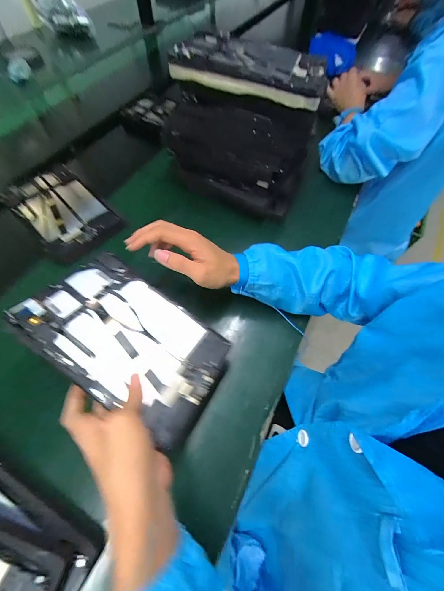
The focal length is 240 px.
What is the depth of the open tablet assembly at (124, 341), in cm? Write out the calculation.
Edge pixels: (10, 307), (184, 442)
Real size ≈ 28.6 cm
Size in pixels = √((184 - 10)² + (442 - 307)²) = 220 px
Depth = focal length × real size / size in pixels = 240 × 28.6 / 220 = 31.2 cm
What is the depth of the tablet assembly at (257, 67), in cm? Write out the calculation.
Edge pixels: (171, 50), (326, 87)
Real size ≈ 26.6 cm
Size in pixels = √((326 - 171)² + (87 - 50)²) = 159 px
Depth = focal length × real size / size in pixels = 240 × 26.6 / 159 = 40.2 cm
